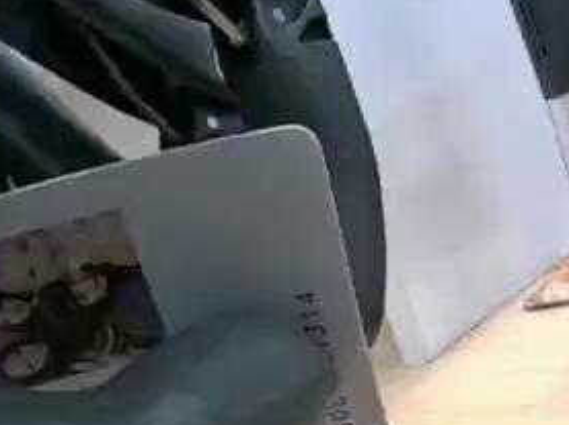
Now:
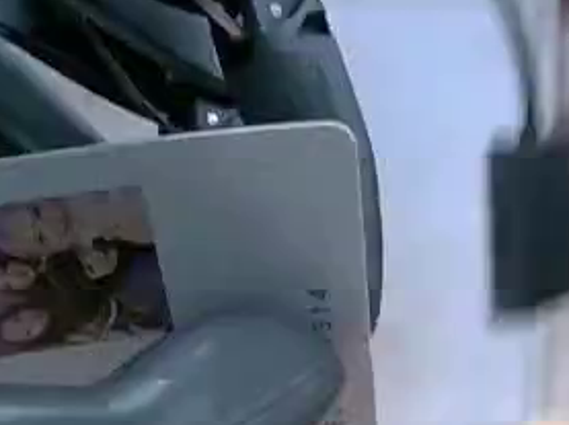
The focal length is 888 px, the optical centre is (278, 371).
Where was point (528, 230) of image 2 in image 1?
[553, 6]
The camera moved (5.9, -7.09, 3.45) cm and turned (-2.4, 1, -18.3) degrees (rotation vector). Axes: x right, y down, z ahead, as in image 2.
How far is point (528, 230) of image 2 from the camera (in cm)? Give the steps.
Same point in image 1: (553, 6)
Lens distortion: small
Corrected for the turn = (553, 6) rotated by (2.4, -1, 18.3) degrees = (648, 69)
Parallax in y = 69 - 230 = -161 px
Pixels from centre = 69 - 371 = -302 px
Depth = (focal length × move down - pixels from centre × move ahead) / parallax = (888 × (-7.09) - (-302) × 3.45) / (-161) = (-6295.92 - (-1041.9)) / (-161) = -5254.02 / (-161) = 32.6 cm
